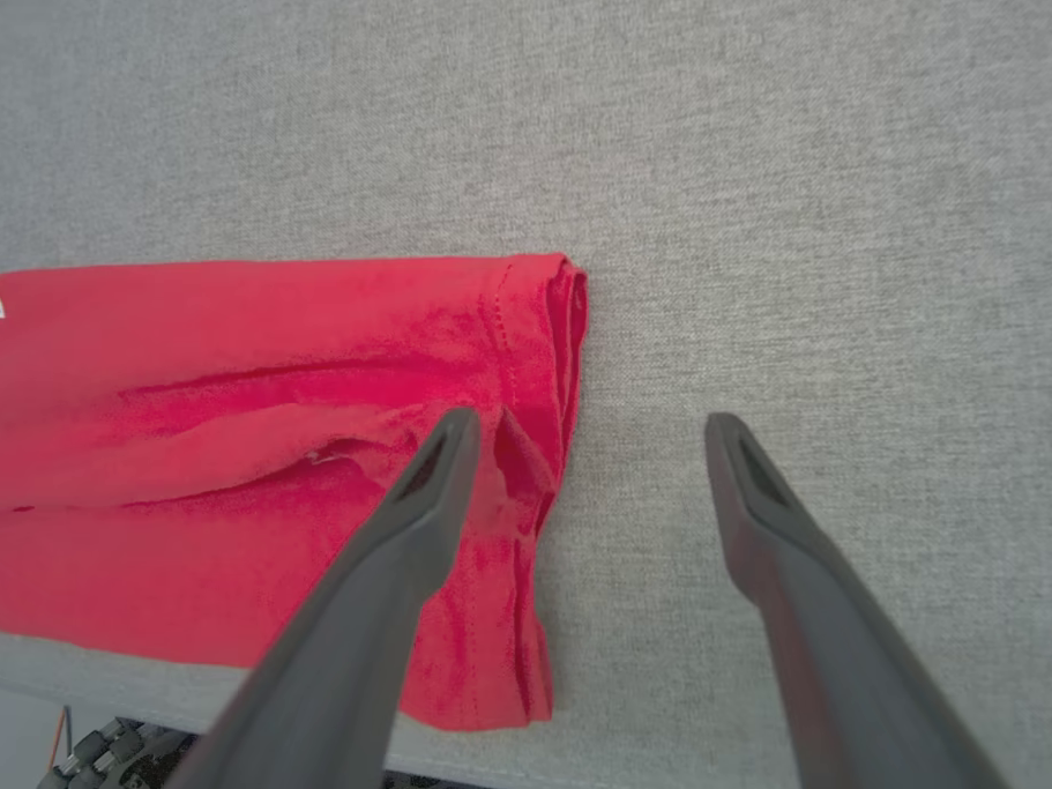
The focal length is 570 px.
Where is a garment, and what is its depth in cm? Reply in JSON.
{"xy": [136, 429], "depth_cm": 19.1}
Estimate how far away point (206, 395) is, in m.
0.18
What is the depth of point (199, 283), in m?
0.18
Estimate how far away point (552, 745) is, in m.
0.15
